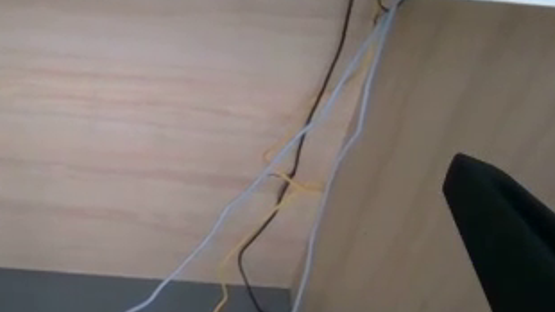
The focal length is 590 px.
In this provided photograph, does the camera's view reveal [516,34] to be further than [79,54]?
No

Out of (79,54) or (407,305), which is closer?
(407,305)

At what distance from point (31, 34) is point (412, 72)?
0.54m

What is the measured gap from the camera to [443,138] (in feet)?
2.34

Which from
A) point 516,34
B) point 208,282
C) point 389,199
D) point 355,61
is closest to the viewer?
point 516,34

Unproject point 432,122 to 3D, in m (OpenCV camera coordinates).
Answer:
(0.174, -0.033, 0.742)

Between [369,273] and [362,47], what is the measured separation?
12.63 inches

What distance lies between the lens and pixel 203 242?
47.63 inches

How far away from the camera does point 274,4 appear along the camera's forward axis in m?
0.88

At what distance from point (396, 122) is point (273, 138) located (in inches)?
10.25

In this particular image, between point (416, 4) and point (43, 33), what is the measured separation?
51.6cm

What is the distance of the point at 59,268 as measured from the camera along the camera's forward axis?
4.082ft

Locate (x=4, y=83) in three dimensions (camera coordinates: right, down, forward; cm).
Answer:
(-43.1, -11.3, 93.0)

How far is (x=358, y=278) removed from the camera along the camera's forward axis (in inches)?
36.16

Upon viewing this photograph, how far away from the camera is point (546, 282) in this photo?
106 mm

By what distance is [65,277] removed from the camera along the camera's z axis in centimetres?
124.0

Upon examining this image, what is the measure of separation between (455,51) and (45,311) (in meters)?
0.92

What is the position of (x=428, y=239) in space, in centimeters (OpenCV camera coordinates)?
(16.8, 9.9, 72.4)

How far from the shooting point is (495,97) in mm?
624

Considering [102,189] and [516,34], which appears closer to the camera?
[516,34]

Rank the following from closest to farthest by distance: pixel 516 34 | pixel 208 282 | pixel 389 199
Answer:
pixel 516 34 → pixel 389 199 → pixel 208 282

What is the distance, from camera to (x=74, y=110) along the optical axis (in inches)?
38.44

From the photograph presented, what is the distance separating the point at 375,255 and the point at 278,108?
0.926 feet
